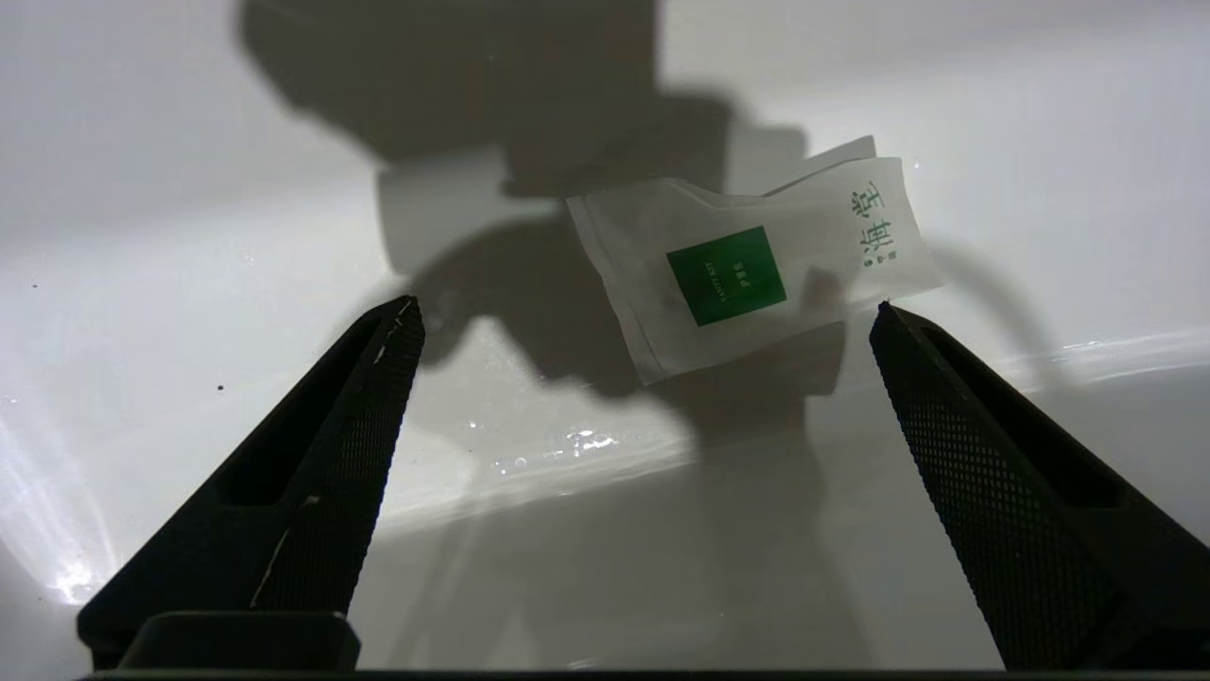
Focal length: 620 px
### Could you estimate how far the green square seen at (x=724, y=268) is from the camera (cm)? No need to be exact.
18

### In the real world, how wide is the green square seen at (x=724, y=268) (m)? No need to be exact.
0.03

